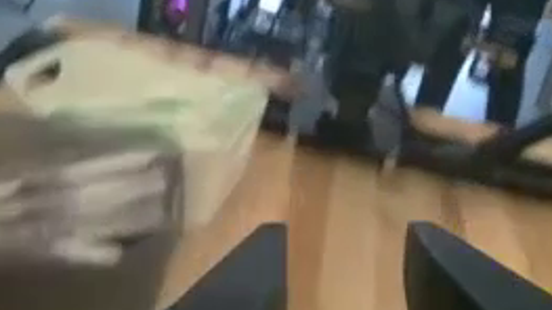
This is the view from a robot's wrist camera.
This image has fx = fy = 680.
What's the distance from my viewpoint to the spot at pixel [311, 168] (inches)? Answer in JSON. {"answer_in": 26.9}
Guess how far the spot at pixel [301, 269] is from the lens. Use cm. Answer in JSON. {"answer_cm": 53.5}
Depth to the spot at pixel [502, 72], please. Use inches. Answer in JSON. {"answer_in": 21.1}
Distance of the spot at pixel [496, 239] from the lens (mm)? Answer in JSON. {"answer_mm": 637}
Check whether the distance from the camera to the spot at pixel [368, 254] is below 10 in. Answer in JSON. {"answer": false}
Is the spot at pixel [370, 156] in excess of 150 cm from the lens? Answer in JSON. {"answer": false}
